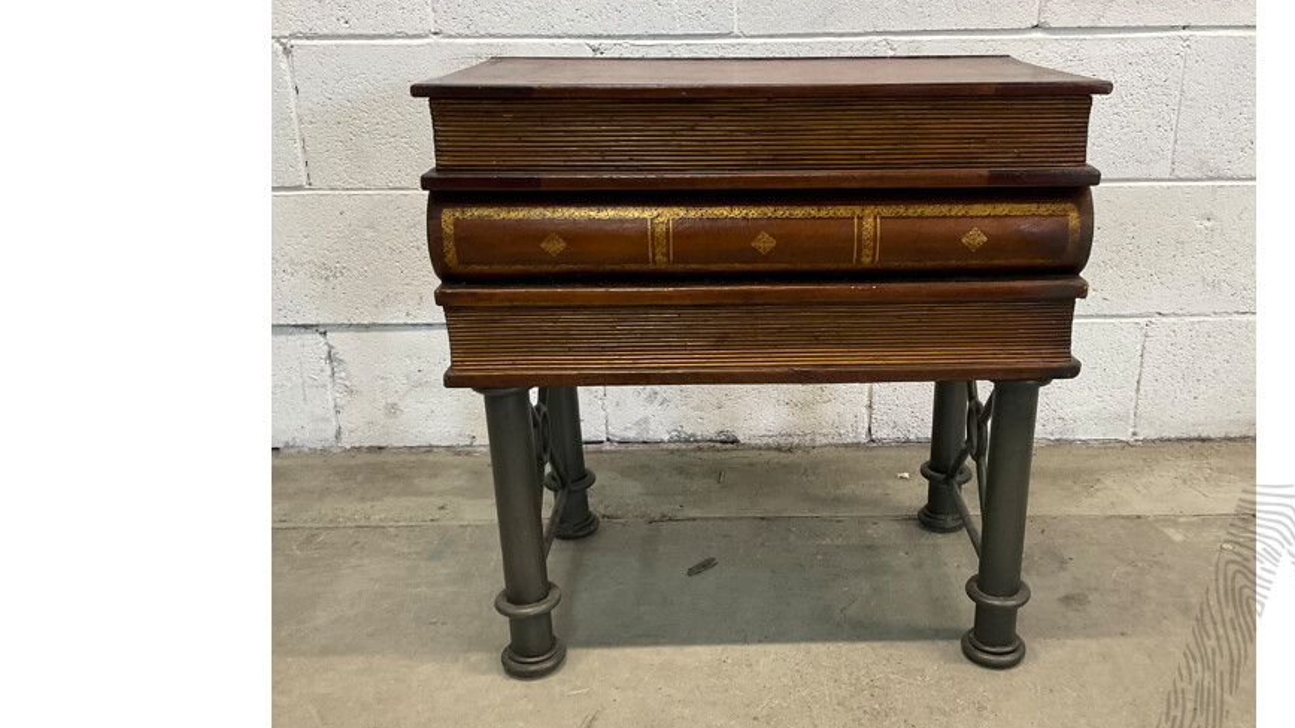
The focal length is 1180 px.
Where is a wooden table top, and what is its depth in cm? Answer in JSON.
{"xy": [754, 79], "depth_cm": 106.7}
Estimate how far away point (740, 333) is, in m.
1.082
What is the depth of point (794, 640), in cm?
126.9
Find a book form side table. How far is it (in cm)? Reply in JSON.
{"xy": [761, 266], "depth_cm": 105.7}
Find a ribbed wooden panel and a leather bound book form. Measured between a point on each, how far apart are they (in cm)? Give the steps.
Ribbed wooden panel: pixel (760, 133), depth ≈ 103.5 cm
Leather bound book form: pixel (755, 233), depth ≈ 104.6 cm
Difference in the image plane ≈ 8.7 cm
Depth difference = 104.6 - 103.5 = 1.1 cm
Total distance = √(difference in the image plane² + depth difference²) = √(8.7² + 1.1²) = 8.8 cm
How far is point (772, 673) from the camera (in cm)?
121.3
